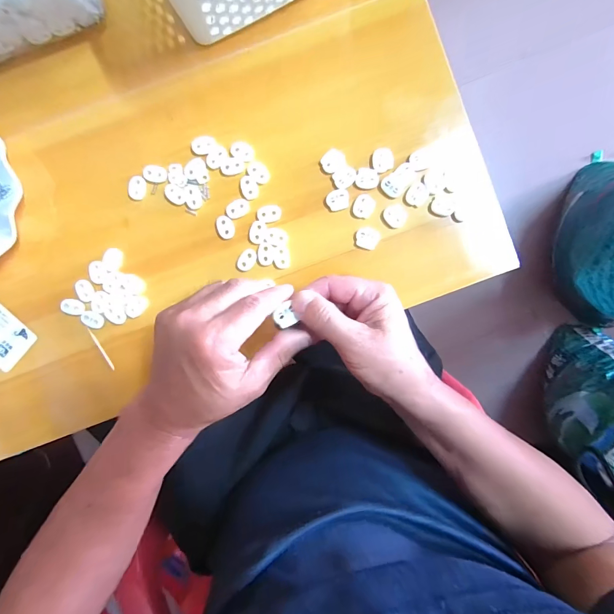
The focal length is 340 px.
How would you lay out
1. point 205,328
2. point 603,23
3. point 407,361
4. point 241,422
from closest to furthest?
point 205,328 → point 407,361 → point 241,422 → point 603,23

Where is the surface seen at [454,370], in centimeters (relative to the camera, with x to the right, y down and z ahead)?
(36.5, 15.6, 83.7)

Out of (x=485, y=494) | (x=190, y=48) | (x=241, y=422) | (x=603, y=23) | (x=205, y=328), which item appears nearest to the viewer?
(x=205, y=328)

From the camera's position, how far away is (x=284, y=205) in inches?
13.17

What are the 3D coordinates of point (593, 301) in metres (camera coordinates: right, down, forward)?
(0.544, -0.012, 0.639)

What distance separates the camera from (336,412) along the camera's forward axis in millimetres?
422

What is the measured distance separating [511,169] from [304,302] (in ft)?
3.57

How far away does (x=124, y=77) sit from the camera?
0.33 m

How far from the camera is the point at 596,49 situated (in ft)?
2.83

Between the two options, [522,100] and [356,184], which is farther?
[522,100]

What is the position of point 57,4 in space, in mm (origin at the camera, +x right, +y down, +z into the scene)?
(-215, -261, 283)

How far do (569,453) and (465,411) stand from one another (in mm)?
599

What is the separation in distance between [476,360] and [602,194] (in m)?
0.43

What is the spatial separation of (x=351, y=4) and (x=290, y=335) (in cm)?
32.7

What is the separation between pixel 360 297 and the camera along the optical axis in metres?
0.27

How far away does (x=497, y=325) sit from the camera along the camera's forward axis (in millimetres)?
823

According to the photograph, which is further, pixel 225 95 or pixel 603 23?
pixel 603 23

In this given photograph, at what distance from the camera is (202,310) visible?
0.24 metres

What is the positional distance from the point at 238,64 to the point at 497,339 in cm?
80.2

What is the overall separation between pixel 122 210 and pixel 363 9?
12.14 inches

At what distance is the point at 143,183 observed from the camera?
33.1cm

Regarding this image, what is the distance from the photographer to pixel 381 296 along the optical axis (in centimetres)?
26.5

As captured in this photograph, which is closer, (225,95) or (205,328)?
(205,328)
